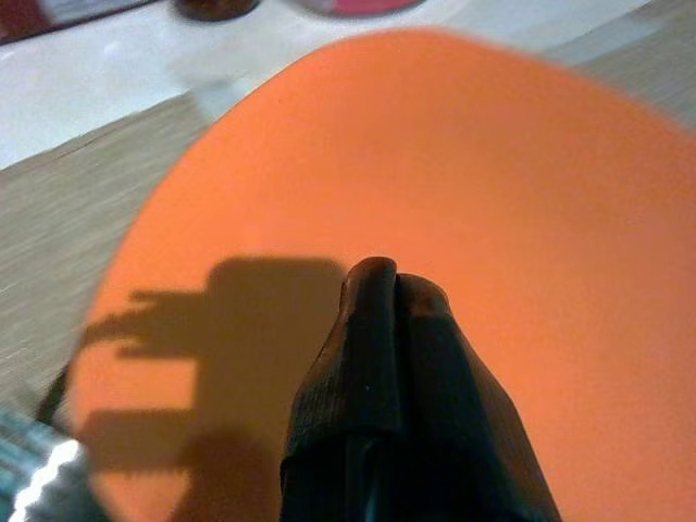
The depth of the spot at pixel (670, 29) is 26cm.
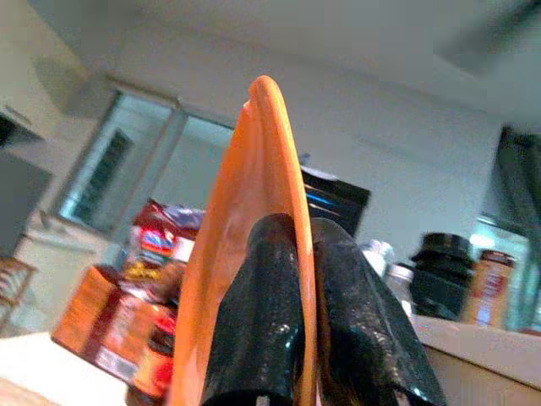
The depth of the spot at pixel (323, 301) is 6cm.
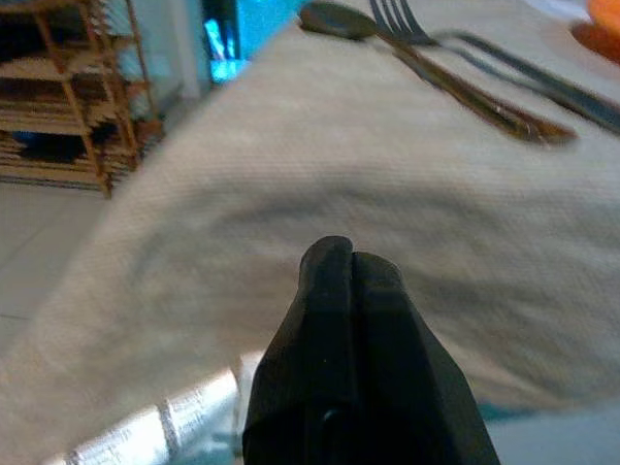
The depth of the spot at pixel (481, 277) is 13cm.
